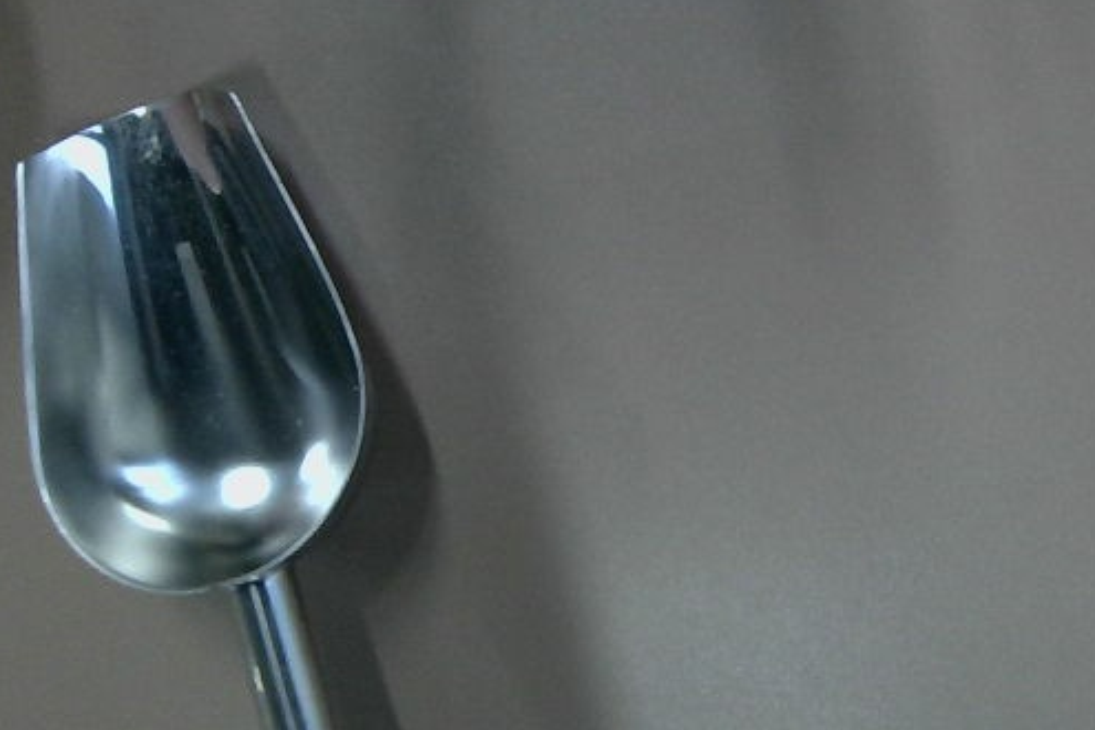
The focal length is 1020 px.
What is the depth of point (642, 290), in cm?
31.3
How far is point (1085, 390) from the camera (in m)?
0.31
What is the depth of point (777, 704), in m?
0.32
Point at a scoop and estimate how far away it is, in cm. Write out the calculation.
Pixel: (193, 363)
Edges: (39, 480), (354, 458)
Size in pixels = sqrt((354 - 39)^2 + (480 - 458)^2) = 316 px
Real size: about 8.9 cm
Distance from the camera = focal length * real size / size in pixels = 1020 * 8.9 / 316 = 28.7 cm
